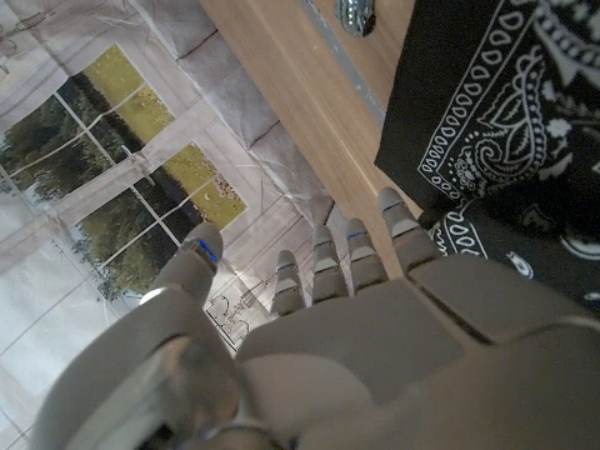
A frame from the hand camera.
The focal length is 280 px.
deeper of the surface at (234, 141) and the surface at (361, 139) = The surface at (234, 141).
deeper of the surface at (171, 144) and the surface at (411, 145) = The surface at (171, 144).
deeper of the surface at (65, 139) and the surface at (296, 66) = The surface at (65, 139).
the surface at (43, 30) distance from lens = 443 mm.
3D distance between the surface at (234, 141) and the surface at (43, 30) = 342 mm.
